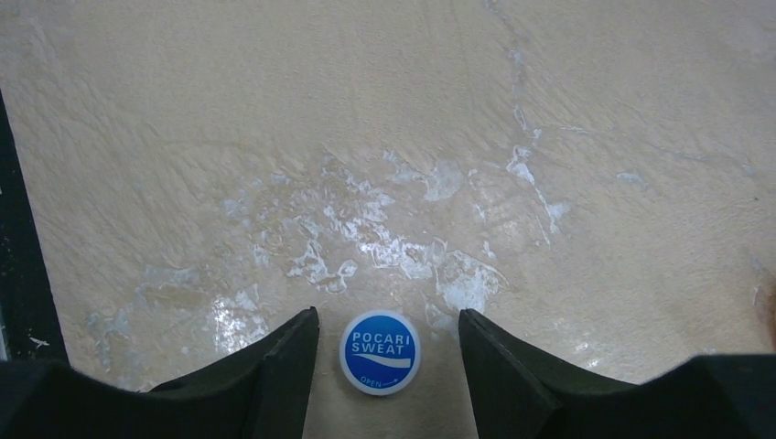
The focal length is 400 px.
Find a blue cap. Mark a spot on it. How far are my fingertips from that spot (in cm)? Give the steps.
Where the fingertips would meet: pixel (388, 322), depth ≈ 14.6 cm
Blue cap: pixel (381, 340), depth ≈ 13.9 cm
Ahead = object depth - fingertip depth = 13.9 - 14.6 = -0.7 cm
Right of the fingertips ≈ -0.2 cm
Down from the fingertips ≈ 0.5 cm
Straight-line distance = √(ahead² + right² + down²) = √((-0.7)² + (-0.2)² + 0.5²) = 0.9 cm
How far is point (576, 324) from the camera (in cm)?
15.5
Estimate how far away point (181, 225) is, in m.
0.166
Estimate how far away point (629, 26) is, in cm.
19.2
